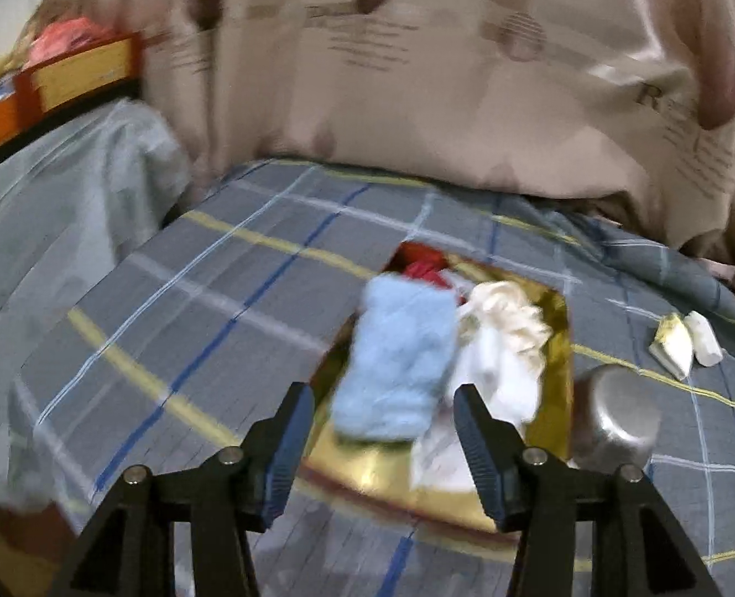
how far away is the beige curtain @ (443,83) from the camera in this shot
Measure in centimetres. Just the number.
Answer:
38.0
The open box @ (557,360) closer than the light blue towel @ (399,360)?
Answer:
nope
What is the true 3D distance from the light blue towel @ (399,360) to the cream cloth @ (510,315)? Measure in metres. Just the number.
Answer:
0.120
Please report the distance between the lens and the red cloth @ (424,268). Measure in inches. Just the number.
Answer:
11.6
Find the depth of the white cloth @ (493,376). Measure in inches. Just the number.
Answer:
7.6
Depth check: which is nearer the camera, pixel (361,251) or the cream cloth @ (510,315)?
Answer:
cream cloth @ (510,315)
